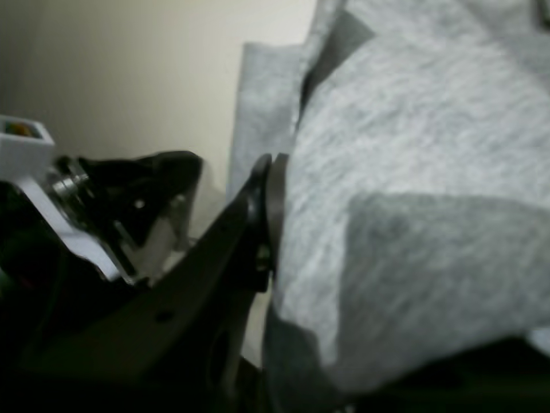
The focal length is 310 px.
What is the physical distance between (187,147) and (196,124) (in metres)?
0.024

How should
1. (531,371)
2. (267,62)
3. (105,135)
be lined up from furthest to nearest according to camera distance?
(105,135)
(267,62)
(531,371)

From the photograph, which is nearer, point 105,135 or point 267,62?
point 267,62

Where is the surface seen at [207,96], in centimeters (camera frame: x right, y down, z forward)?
(-5.8, -9.7, 28.3)

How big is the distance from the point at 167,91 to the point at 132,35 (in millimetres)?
84

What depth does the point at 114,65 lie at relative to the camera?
358 mm

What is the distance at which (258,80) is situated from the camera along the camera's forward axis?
0.250m

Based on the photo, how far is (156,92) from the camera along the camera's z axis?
1.060ft

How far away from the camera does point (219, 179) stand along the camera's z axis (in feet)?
0.920

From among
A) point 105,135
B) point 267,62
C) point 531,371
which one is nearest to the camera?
point 531,371

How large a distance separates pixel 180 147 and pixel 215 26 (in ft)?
0.359

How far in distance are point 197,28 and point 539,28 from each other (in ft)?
0.828

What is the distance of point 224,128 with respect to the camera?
27.5 cm

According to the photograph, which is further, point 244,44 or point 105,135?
point 105,135

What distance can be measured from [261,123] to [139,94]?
0.537ft

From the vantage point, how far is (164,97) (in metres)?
0.317

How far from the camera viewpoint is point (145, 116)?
33.6cm

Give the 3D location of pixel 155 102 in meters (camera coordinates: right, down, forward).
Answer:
(-0.118, -0.104, 0.324)

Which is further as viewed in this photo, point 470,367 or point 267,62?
point 267,62

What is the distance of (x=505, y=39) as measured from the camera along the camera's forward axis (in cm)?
15.6

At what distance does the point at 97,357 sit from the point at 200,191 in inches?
9.94

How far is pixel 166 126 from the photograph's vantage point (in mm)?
317

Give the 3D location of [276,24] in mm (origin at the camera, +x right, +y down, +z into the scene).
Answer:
(2, -137, 237)
